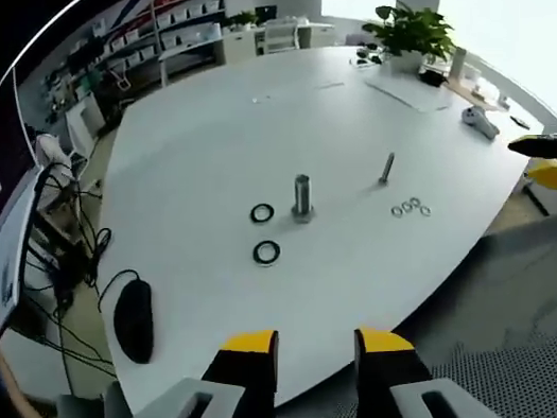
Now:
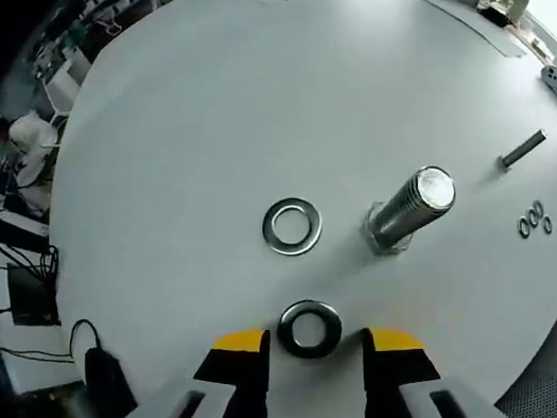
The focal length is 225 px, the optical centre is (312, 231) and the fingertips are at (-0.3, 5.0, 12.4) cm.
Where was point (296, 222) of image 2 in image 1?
[264, 212]
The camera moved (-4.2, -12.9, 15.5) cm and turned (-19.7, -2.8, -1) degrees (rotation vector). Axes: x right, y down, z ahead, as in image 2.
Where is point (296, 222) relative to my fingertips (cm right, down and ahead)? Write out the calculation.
Same point in image 1: (264, 212)
Lens distortion: small
With the camera's turn undone = (264, 212) rotated by (19.7, 2.8, 1) degrees = (273, 128)
Parallax in y = 128 − 222 = -94 px
Pixels from centre = 128 − 231 = -103 px
Depth = (focal length × move down − pixels from centre × move ahead) / parallax = (225 × (-12.9) − (-103) × 15.5) / (-94) = (-2902.5 − (-1596.5)) / (-94) = -1306 / (-94) = 13.9 cm
Right of the camera = (x − centre x) × depth / focal length = (296 − 312) × 13.9 / 225 = -1.0 cm
Down from the camera = (y − centre y) × depth / focal length = (222 − 231) × 13.9 / 225 = -0.6 cm
Offset = (right, down, depth) − fingertips = (-1.0, -0.6, 13.9) − (-0.3, 5.0, 12.4) = (-0.7, -5.6, 1.5) cm
Between the fingers? no
